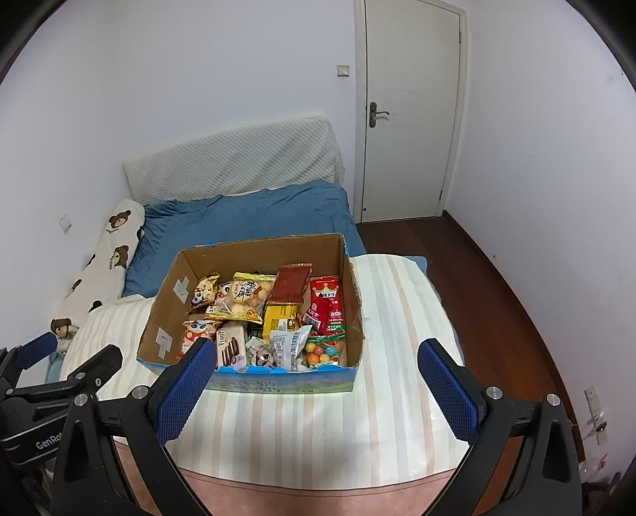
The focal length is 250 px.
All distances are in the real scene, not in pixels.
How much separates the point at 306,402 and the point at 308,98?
5.506 ft

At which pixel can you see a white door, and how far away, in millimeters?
(409,111), 1439 millimeters

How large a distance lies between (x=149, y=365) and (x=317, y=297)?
329 mm

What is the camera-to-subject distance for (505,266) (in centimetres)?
144.7

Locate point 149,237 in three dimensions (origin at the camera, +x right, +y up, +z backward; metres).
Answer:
(-1.189, 0.228, -1.456)

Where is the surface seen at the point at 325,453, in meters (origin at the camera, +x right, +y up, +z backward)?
(0.017, -0.284, -0.298)

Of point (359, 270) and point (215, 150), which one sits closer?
point (359, 270)

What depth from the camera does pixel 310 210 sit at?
1.544 metres

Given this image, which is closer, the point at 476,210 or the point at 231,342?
the point at 231,342

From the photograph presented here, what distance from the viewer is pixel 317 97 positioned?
52.85 inches

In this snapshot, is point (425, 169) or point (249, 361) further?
point (425, 169)

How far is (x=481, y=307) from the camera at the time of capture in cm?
143.8

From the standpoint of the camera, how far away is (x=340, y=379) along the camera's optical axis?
31.6 centimetres

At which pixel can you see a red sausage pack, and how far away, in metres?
(326,305), 0.457 metres

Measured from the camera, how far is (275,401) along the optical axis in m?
0.369

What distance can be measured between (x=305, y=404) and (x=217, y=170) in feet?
5.757

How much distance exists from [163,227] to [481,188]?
246.0 cm

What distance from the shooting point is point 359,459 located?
282mm

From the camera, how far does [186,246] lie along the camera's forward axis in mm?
1375
